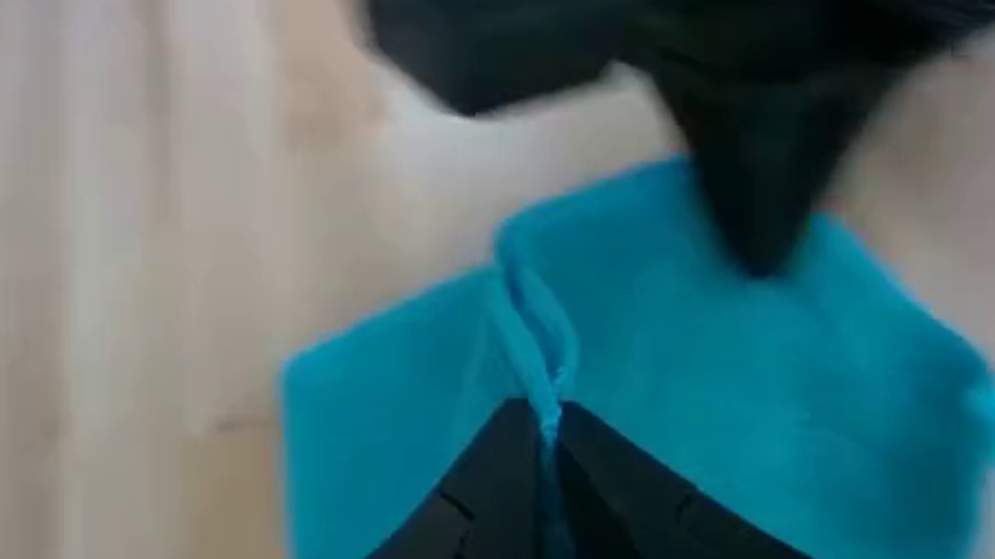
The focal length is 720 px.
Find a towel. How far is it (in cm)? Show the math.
Pixel: (793, 386)
Edge pixels: (284, 374), (987, 366)
Apparent size = sqrt((987 - 284)^2 + (374 - 366)^2) = 703 px
True size ≈ 19.7 cm
Depth = focal length * true size / apparent size = 720 * 19.7 / 703 = 20.2 cm
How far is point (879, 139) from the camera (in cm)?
20.9
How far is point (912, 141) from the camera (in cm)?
20.7
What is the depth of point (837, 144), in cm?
16.7
